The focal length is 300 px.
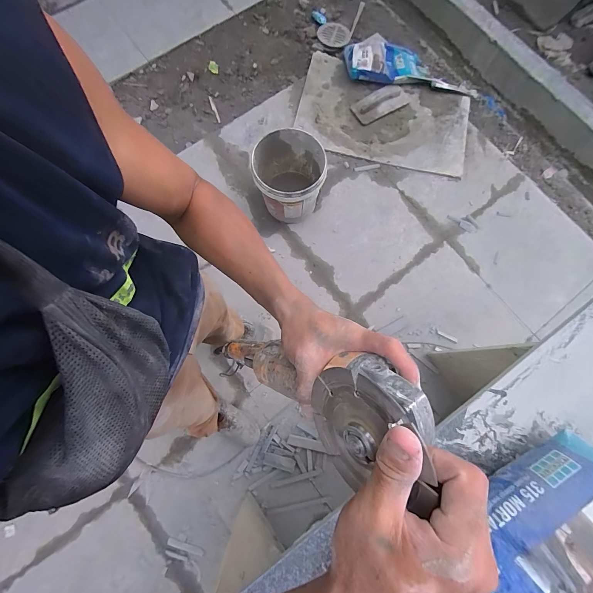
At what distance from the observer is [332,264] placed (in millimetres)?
1468

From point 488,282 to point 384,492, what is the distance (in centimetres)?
152.3

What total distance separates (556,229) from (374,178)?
902 mm

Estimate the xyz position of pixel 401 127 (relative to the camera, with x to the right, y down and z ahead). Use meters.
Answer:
(0.544, -0.876, 1.550)

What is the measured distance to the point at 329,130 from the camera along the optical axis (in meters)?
1.568

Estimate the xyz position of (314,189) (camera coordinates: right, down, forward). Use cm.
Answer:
(7.3, -42.6, 118.8)

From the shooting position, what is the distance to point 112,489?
3.804 ft

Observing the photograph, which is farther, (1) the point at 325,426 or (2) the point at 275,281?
(2) the point at 275,281

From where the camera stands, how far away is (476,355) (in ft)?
3.312

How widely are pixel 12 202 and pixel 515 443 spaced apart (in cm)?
75.2

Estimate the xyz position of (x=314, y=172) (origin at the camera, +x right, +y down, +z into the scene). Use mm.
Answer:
(84, -572, 1372)

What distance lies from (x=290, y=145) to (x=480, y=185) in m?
0.953

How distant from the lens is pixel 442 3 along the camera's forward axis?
1.845 metres

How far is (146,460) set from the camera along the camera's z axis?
1204 mm

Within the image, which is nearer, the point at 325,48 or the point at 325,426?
the point at 325,426

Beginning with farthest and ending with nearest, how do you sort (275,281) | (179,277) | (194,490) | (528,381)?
(194,490), (528,381), (179,277), (275,281)

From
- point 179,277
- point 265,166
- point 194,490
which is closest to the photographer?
point 179,277

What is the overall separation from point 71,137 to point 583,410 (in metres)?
0.849

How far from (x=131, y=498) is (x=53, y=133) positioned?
140.7 cm

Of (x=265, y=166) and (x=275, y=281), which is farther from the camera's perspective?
(x=265, y=166)

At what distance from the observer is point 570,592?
15.16 inches

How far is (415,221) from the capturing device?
1.467 metres

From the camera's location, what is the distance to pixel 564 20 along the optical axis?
175.2 centimetres
